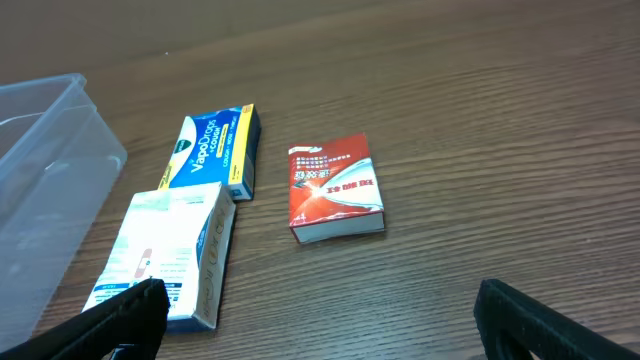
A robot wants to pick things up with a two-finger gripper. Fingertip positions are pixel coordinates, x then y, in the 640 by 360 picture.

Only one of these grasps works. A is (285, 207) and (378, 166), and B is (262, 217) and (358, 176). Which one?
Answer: A

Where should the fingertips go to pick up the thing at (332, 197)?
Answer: [[283, 200], [387, 183]]

